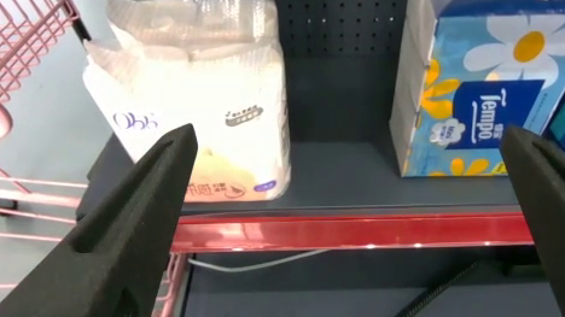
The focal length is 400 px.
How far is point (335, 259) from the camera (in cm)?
82.4
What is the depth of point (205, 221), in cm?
41.3
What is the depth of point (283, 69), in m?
0.329
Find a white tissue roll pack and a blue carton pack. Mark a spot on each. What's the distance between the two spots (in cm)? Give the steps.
White tissue roll pack: at (198, 92), depth ~ 32.4 cm
Blue carton pack: at (499, 68), depth ~ 33.8 cm
Difference in the image plane ~ 25.2 cm
Depth difference = 33.8 - 32.4 = 1.4 cm
Straight-line distance = sqrt(difference in the image plane**2 + depth difference**2) = sqrt(25.2**2 + 1.4**2) = 25.2 cm
